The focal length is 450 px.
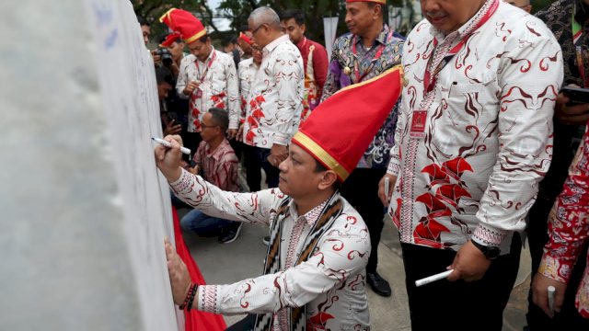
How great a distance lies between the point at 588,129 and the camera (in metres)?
1.09

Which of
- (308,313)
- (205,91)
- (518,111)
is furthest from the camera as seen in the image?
(205,91)

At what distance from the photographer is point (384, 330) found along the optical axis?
2.27 m

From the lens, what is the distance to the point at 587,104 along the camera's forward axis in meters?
1.23

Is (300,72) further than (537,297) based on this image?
Yes

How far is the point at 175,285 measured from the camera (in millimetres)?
1016

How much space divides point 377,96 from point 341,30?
1118 cm

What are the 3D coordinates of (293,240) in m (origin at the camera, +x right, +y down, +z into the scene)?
(0.00, 0.24, 1.45)

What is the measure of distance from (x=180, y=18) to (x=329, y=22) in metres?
2.64

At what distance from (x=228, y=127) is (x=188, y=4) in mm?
14686

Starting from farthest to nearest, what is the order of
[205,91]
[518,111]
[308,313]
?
[205,91]
[308,313]
[518,111]

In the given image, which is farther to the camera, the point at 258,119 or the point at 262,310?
the point at 258,119

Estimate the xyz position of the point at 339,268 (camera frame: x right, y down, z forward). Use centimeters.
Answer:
(12, 28, 126)

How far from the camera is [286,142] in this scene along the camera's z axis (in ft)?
9.80

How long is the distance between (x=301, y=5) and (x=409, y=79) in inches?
456

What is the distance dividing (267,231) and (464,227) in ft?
7.66

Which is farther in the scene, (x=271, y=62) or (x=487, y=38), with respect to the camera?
(x=271, y=62)

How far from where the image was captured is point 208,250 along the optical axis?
323cm

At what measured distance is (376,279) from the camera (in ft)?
8.54

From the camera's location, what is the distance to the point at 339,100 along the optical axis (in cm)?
135

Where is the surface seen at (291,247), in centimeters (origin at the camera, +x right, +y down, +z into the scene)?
(-1, 26, 145)

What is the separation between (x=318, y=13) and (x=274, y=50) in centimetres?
955

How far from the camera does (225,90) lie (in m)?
3.79
